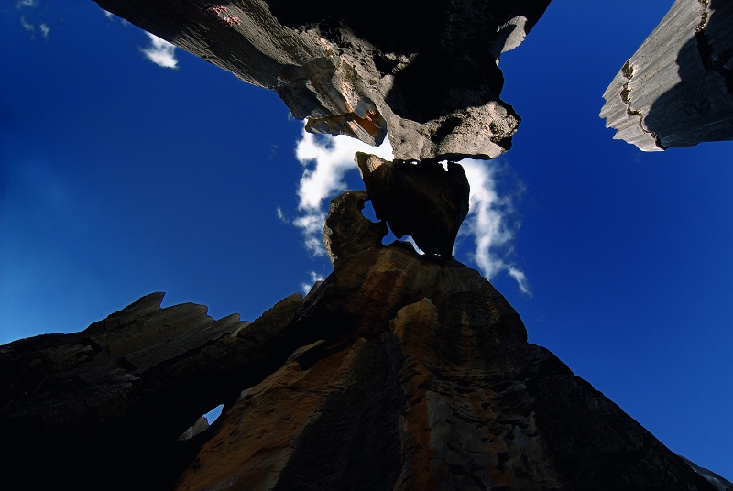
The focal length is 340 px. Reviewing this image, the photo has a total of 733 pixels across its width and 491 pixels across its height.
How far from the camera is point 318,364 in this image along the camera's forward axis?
615 cm

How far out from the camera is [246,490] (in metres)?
3.51

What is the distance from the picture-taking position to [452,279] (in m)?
8.88

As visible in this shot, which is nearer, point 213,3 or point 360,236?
point 213,3

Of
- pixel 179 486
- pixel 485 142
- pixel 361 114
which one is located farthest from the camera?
pixel 361 114

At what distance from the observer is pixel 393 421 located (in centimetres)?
399

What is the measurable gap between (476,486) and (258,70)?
9715mm

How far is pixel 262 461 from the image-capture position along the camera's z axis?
155 inches

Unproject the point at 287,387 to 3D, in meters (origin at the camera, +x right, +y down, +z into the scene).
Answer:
(-1.26, 2.25, 5.38)

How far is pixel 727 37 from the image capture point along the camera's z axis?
22.9 feet

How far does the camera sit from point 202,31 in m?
7.16

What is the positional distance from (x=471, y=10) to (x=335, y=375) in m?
6.60

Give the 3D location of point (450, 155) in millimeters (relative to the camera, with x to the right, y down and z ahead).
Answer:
(2328, -2506, 9391)

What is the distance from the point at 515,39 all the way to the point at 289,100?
6.19m

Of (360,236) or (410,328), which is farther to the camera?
(360,236)

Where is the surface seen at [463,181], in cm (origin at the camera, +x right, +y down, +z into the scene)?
(347, -228, 1213)

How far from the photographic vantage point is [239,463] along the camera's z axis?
13.3 feet

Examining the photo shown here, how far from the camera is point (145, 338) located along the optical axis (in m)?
8.22

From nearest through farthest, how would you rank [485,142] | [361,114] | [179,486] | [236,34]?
[179,486]
[236,34]
[485,142]
[361,114]

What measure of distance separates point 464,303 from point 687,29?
8.92 metres

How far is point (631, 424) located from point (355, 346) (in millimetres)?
4144

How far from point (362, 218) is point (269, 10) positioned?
23.3 feet

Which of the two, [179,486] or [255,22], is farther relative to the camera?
[255,22]
